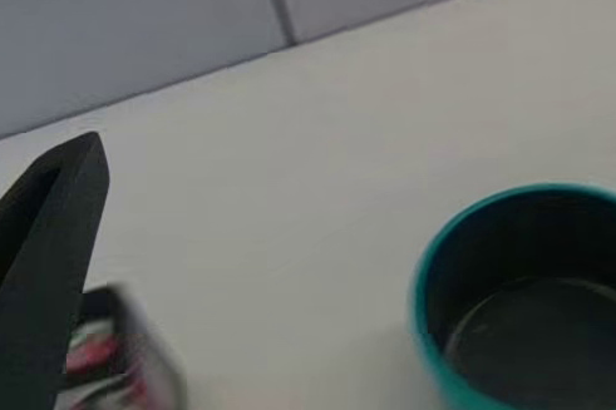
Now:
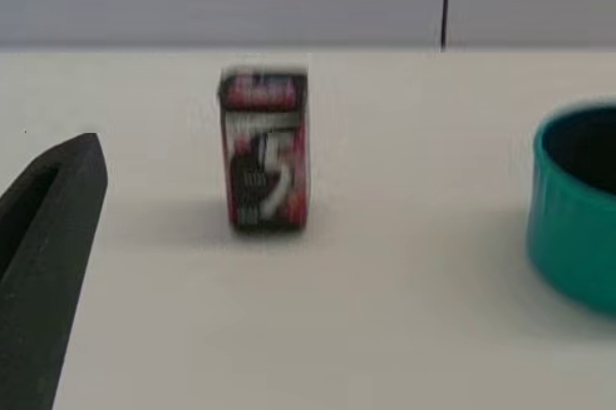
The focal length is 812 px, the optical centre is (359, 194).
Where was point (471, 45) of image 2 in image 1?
[322, 36]
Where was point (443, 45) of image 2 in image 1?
[291, 44]
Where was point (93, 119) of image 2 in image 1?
out of view
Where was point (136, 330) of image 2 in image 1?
out of view
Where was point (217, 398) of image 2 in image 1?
out of view
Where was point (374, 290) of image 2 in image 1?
out of view
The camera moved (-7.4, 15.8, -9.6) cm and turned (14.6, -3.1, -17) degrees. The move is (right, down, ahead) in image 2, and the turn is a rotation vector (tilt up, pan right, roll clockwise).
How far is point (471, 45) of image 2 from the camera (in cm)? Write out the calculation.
In image 1: (322, 36)
Lens distortion: small
Corrected for the turn = (322, 36) rotated by (-14.6, 3.1, 17) degrees = (383, 245)
Parallax in y = 245 - 45 = 200 px
Pixels from centre = 245 - 194 = 51 px
Depth = (focal length · move down - pixels from centre · move ahead) / parallax = (812 · 15.8 - 51 · (-9.6)) / 200 = (12829.6 - (-489.6)) / 200 = 13319.2 / 200 = 66.6 cm
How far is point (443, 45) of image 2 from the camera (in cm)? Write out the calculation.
In image 1: (291, 44)
Lens distortion: small
Corrected for the turn = (291, 44) rotated by (-14.6, 3.1, 17) degrees = (351, 243)
Parallax in y = 243 - 45 = 198 px
Pixels from centre = 243 - 194 = 49 px
Depth = (focal length · move down - pixels from centre · move ahead) / parallax = (812 · 15.8 - 49 · (-9.6)) / 198 = (12829.6 - (-470.4)) / 198 = 13300 / 198 = 67.2 cm
